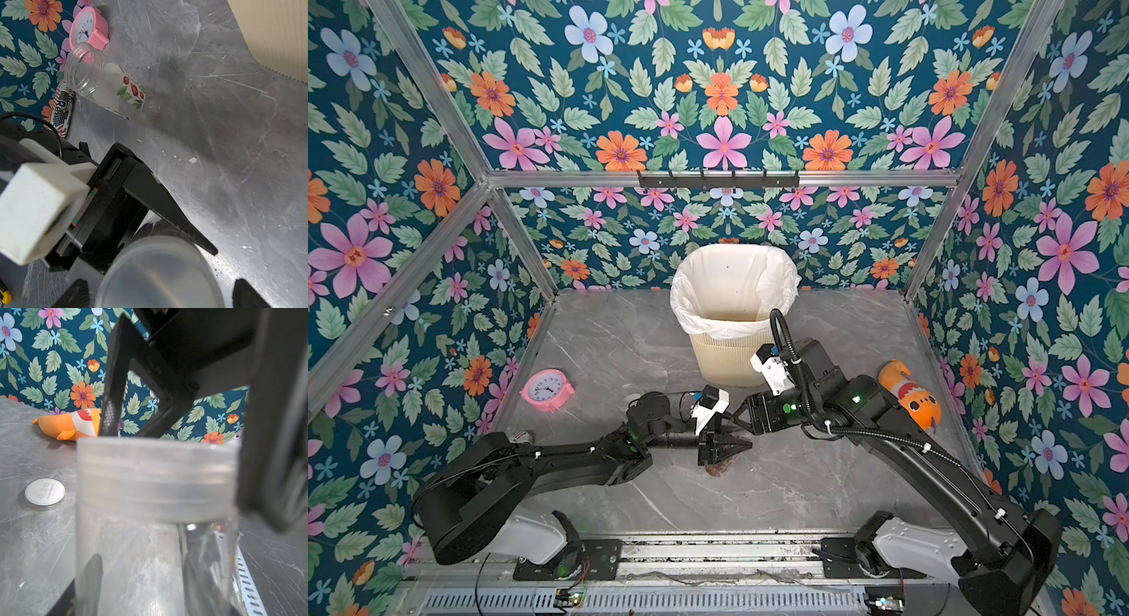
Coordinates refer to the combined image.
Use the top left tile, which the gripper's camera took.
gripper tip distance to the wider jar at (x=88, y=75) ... 10.7 inches
